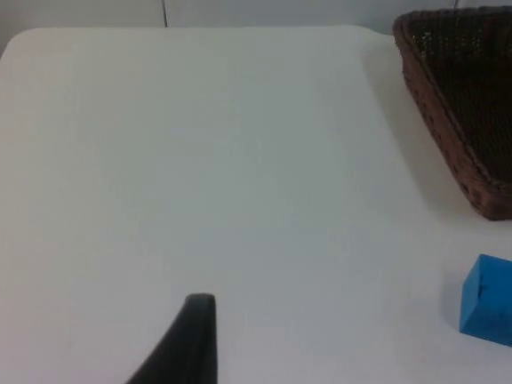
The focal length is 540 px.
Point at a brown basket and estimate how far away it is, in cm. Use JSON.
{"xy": [463, 100], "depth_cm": 65.6}
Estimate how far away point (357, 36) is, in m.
0.753
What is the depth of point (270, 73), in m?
0.704
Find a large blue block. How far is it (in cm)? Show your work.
Position in the image: (487, 300)
Edge pixels: (485, 255), (485, 340)
Span in pixels = 340 - 255 = 85 px
Real span ≈ 7.0 cm
Distance = focal length * real span / span in pixels = 540 * 7.0 / 85 = 44.5 cm
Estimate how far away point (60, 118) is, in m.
0.652
